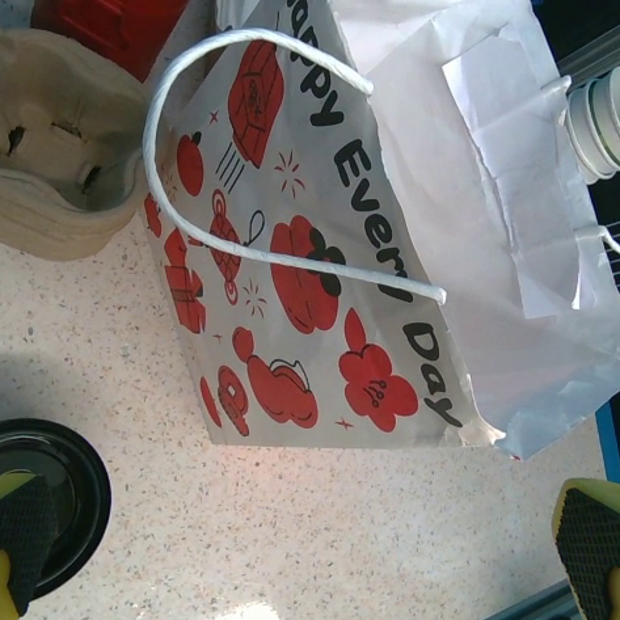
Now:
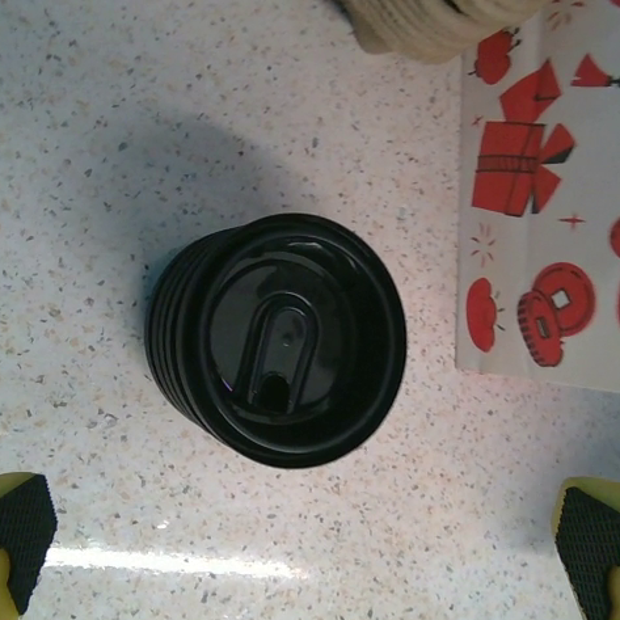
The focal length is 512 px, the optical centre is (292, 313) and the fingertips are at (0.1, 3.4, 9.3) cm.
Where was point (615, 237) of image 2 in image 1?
[235, 347]
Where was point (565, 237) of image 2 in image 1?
[219, 348]
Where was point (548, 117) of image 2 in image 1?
[187, 264]
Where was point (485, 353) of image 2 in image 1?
[222, 430]
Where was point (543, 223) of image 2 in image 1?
[208, 338]
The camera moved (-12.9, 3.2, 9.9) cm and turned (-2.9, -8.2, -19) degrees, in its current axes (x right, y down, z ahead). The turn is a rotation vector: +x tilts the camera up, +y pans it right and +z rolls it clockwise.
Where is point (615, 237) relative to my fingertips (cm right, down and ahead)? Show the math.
In image 1: (235, 347)
Lens distortion: small
Corrected for the turn = (235, 347) rotated by (2.9, 8.2, 19) degrees = (304, 313)
Disparity in x = 304 - 615 = -311 px
Pixels from centre = 304 - 292 = 12 px
Depth = (focal length * move right - pixels from centre * move ahead) / disparity = (512 * (-12.9) - 12 * 9.9) / (-311) = (-6604.8 - 118.8) / (-311) = -6723.6 / (-311) = 21.6 cm
Right of the camera: about 13.8 cm
Down from the camera: about -3.2 cm
From the fingertips = (right, down, depth) - fingertips = (13.8, -3.2, 21.6) - (0.1, 3.4, 9.3) = (13.7, -6.6, 12.3) cm
If I closed now, would that point be between the fingertips? no
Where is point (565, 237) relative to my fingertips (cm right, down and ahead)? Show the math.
In image 1: (219, 348)
Lens distortion: small
Corrected for the turn = (219, 348) rotated by (2.9, 8.2, 19) degrees = (288, 309)
Disparity in x = 288 - 565 = -277 px
Pixels from centre = 288 - 292 = -4 px
Depth = (focal length * move right - pixels from centre * move ahead) / disparity = (512 * (-12.9) - (-4) * 9.9) / (-277) = (-6604.8 - (-39.6)) / (-277) = -6565.2 / (-277) = 23.7 cm
Right of the camera: about 12.8 cm
Down from the camera: about -3.6 cm
From the fingertips = (right, down, depth) - fingertips = (12.8, -3.6, 23.7) - (0.1, 3.4, 9.3) = (12.7, -7.0, 14.4) cm
If I closed now, would that point be between the fingertips? no
